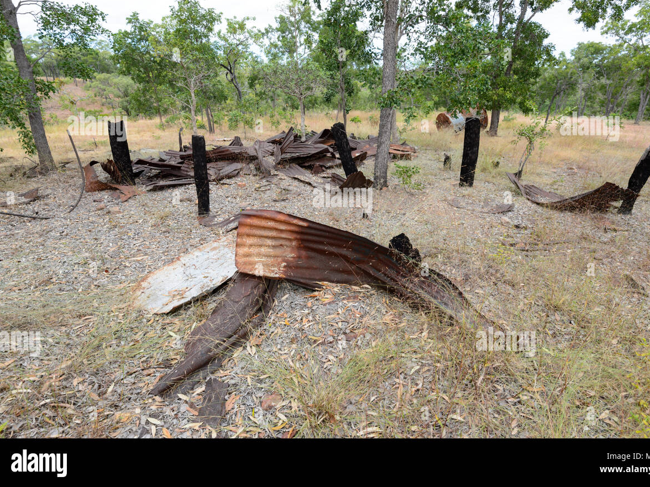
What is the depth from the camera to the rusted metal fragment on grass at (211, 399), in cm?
219.9
